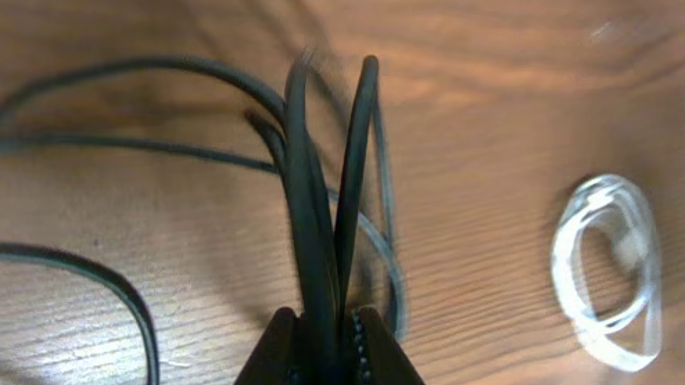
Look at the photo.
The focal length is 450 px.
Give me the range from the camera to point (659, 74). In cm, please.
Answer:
34.5 cm
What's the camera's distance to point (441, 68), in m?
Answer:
0.250 m
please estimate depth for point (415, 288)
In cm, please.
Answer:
24.3 cm
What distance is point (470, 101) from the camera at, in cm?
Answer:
25.9 cm
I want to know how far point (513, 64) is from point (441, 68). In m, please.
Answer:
0.056 m
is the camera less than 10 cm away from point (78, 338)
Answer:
no
